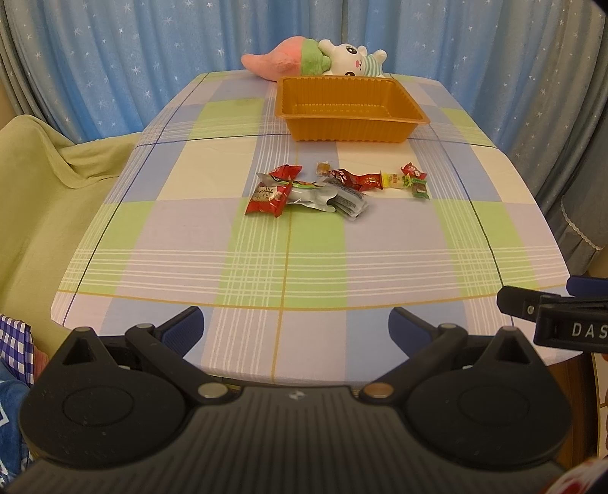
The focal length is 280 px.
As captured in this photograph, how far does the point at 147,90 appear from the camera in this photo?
0.87 metres

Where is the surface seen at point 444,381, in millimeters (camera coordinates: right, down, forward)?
(37, 35, 58)

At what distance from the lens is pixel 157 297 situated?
318 millimetres

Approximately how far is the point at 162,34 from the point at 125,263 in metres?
0.86

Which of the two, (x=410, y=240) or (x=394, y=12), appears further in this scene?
(x=394, y=12)

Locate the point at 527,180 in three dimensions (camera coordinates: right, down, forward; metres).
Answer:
(1.188, -0.315, 1.075)

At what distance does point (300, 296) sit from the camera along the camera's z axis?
1.045ft

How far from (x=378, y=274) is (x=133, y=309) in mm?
309

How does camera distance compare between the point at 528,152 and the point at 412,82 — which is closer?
the point at 412,82

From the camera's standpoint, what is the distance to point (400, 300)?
309 millimetres

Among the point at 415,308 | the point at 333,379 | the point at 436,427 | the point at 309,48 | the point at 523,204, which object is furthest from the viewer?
the point at 309,48

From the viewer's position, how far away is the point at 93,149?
935mm

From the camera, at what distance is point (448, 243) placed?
0.35 m

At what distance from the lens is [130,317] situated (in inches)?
11.85

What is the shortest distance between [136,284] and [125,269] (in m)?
0.04

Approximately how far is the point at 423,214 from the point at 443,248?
2.49 inches

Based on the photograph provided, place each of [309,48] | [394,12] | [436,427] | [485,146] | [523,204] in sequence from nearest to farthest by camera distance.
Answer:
1. [436,427]
2. [523,204]
3. [485,146]
4. [309,48]
5. [394,12]

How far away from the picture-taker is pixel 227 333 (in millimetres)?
292

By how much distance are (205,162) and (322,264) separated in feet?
0.97

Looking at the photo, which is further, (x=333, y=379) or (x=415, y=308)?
(x=415, y=308)

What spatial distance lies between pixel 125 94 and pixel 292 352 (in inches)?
46.11

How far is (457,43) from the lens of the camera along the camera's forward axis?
70.6 cm

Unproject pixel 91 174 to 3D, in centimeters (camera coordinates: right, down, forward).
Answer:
(-92.7, -30.4, 100.7)
